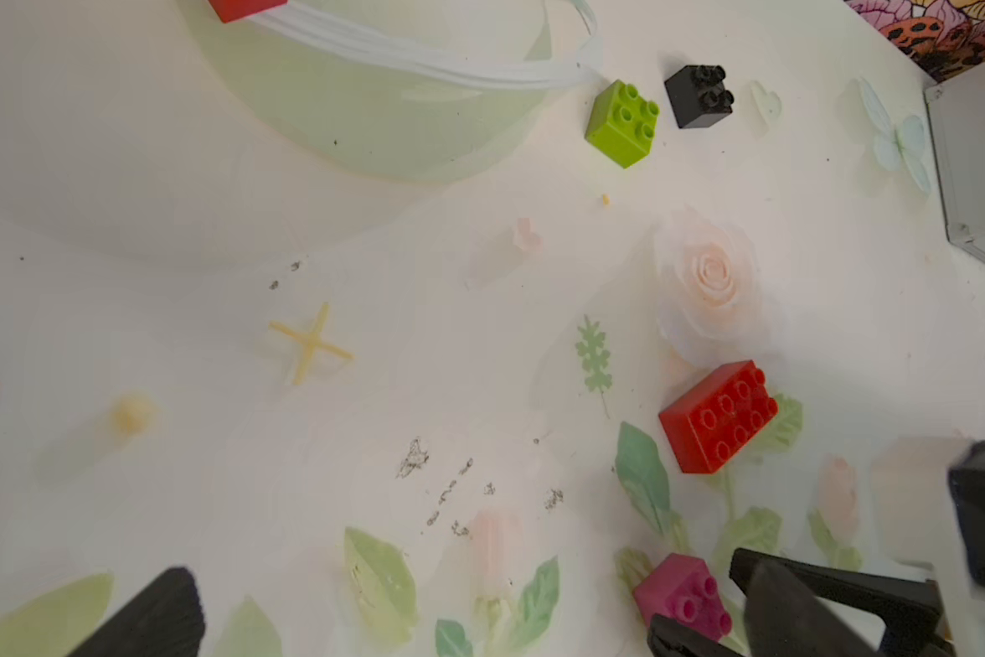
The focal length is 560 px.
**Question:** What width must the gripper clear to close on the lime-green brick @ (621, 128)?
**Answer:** 38 millimetres

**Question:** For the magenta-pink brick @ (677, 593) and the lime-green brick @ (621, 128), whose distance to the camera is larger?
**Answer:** the lime-green brick

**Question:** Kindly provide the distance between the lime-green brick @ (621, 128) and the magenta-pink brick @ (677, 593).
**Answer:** 218 millimetres

